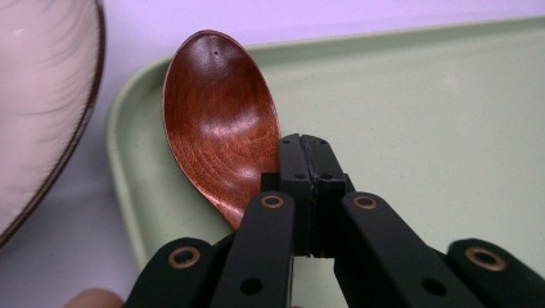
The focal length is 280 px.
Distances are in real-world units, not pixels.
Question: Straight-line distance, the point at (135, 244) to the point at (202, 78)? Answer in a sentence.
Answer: The Euclidean distance from the point at (135, 244) to the point at (202, 78) measures 0.056 m.

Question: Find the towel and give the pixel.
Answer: This photo doesn't show any towel.

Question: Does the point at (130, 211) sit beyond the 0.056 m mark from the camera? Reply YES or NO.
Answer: YES

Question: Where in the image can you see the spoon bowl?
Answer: (219, 121)

